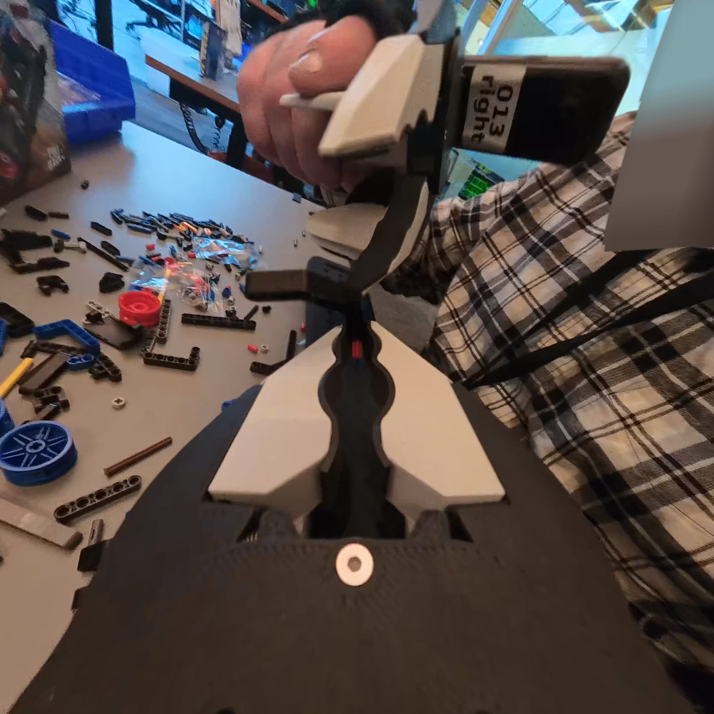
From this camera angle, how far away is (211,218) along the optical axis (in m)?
0.454

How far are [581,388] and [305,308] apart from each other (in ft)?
1.012

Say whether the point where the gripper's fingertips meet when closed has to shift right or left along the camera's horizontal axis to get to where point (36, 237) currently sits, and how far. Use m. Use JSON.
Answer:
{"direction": "left", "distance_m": 0.301}

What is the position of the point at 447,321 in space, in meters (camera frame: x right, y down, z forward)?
(0.104, -0.041, 0.344)

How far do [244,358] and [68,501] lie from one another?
0.159 metres

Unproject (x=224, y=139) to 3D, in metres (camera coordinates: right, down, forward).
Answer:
(-1.080, -1.768, 2.433)

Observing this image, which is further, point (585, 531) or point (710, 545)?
point (710, 545)

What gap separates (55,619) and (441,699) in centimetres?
20.2

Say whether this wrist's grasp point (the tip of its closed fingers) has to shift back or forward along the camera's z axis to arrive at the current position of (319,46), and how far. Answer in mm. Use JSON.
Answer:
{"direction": "back", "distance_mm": 41}

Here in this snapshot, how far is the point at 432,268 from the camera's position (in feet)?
1.337

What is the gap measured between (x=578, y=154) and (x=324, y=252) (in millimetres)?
429

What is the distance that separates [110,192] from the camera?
0.391m

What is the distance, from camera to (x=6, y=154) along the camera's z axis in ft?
0.934

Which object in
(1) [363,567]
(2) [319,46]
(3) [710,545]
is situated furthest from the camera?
(3) [710,545]

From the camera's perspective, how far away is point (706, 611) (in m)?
0.154

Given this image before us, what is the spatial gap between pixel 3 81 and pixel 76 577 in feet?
1.342

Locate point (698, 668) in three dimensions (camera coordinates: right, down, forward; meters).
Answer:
(0.192, 0.175, 0.168)

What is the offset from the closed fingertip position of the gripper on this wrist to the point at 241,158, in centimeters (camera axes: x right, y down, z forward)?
(-59.1, -100.1, 138.5)

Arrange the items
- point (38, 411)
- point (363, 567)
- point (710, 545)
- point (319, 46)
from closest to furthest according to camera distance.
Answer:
point (363, 567)
point (319, 46)
point (710, 545)
point (38, 411)

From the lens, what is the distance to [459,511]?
0.061m

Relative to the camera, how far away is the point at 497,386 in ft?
0.910

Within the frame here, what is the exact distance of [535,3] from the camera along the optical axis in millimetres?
2851

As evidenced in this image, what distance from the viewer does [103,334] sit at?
24.7cm

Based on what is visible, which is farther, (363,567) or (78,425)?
(78,425)

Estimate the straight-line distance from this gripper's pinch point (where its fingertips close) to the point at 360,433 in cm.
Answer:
14.6

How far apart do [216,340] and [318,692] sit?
0.301 m

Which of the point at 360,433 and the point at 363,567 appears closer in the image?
the point at 363,567
